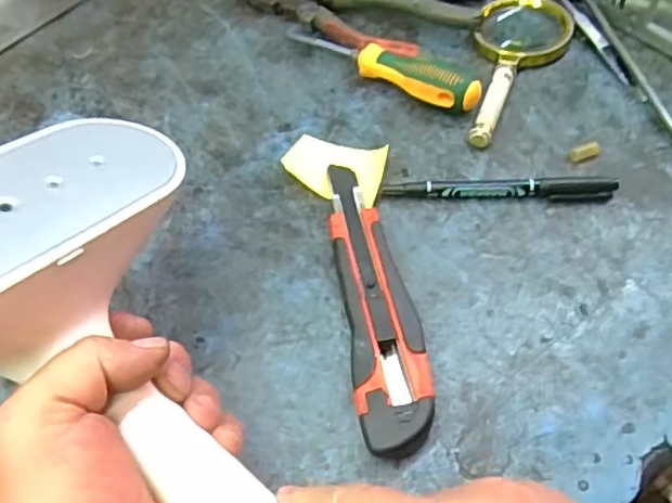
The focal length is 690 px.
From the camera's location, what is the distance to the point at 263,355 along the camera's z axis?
0.370m

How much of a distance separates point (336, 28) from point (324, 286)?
216mm

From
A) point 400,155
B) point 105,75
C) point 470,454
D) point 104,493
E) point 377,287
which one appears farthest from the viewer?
point 105,75

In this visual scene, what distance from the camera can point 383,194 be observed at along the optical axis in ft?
1.383

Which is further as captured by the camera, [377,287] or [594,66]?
[594,66]

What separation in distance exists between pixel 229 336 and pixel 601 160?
251 mm

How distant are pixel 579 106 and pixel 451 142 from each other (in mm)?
92

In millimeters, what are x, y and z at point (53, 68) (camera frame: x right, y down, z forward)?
(-214, -138, 524)

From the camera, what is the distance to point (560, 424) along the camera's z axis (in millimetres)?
336

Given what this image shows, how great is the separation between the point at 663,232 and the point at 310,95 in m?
0.244

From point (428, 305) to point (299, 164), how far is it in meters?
0.122

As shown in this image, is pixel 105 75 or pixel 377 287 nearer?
pixel 377 287

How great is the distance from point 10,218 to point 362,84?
282mm

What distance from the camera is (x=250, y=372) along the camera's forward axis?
14.33 inches

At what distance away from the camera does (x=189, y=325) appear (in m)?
0.383

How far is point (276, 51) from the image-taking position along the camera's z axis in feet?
1.691

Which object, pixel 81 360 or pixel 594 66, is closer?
pixel 81 360

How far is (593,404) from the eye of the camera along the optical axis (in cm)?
34.1

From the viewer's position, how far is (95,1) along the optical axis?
56.8 cm

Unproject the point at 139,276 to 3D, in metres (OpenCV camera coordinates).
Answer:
(-0.115, 0.015, 0.403)

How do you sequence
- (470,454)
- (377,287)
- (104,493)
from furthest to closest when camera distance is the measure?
(377,287) > (470,454) > (104,493)

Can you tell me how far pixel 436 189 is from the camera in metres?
0.415

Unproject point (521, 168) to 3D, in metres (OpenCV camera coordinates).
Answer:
(0.115, -0.051, 0.430)
